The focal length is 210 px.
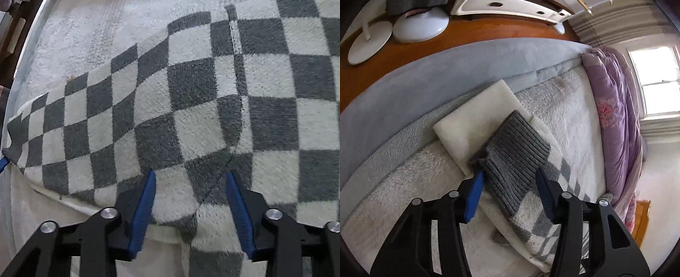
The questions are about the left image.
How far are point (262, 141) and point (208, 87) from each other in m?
0.070

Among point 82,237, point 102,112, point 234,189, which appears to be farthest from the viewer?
point 102,112

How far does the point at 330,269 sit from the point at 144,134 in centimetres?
19.1

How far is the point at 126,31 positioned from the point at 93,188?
0.830 feet

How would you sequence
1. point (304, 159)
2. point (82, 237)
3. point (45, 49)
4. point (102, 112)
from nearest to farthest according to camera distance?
point (82, 237) < point (304, 159) < point (102, 112) < point (45, 49)

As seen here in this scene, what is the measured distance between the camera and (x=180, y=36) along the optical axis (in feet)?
0.709

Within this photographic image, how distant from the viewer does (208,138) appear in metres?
0.188

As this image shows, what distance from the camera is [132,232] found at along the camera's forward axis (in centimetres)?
7.4

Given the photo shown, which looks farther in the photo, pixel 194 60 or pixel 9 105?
pixel 9 105

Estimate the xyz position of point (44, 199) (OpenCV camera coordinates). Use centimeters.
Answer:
(-23.4, 11.4, 33.2)

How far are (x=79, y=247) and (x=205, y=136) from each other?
14.5 cm

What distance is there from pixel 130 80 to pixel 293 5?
0.694 ft

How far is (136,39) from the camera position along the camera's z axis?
30.6 cm

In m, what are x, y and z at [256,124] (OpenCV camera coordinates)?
(0.076, -0.012, 0.176)

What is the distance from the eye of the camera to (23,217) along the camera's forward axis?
367 millimetres

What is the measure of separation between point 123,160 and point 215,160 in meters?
0.098

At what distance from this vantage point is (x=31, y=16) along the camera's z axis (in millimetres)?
1066

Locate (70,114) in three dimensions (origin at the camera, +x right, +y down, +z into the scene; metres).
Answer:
(-0.147, -0.033, 0.286)

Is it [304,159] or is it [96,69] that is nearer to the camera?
[304,159]

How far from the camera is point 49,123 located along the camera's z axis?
0.304 meters

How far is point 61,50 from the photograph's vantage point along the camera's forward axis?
1.269ft

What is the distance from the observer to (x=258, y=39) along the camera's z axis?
0.600 ft

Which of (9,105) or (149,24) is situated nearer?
(149,24)
